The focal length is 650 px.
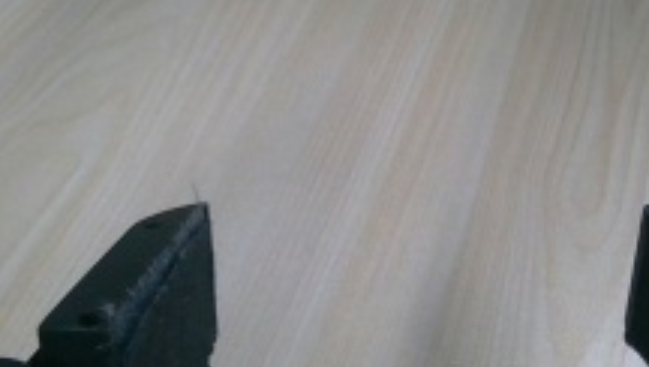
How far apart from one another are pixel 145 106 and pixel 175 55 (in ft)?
0.09

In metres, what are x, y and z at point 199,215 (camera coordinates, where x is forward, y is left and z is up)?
(0.097, 0.018, -0.005)

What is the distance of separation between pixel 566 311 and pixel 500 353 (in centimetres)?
2.4

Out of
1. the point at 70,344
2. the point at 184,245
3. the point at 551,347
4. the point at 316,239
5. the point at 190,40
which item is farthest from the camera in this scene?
the point at 190,40

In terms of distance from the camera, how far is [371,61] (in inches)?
9.47

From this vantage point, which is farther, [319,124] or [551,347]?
[319,124]

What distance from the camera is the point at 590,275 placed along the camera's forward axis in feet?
0.61

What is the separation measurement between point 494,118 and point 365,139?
46mm

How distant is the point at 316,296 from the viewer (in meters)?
0.19

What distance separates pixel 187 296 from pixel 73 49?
187 mm

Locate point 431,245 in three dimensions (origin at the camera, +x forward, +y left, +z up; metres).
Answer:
(0.195, -0.032, -0.019)

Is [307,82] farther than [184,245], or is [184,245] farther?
[307,82]

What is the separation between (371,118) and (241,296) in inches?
3.03

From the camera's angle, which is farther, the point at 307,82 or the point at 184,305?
the point at 307,82

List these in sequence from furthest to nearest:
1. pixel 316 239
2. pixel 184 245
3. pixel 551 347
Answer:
pixel 316 239
pixel 551 347
pixel 184 245

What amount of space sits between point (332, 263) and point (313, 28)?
0.334 feet

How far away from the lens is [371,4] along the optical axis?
26.0 cm

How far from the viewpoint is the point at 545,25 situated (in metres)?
0.25

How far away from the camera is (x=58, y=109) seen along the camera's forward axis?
0.23m

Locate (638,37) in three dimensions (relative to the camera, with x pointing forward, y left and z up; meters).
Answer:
(0.246, -0.121, 0.056)

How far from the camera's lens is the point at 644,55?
0.24m

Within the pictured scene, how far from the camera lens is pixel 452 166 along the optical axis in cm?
21.2

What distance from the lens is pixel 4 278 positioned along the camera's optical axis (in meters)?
0.19
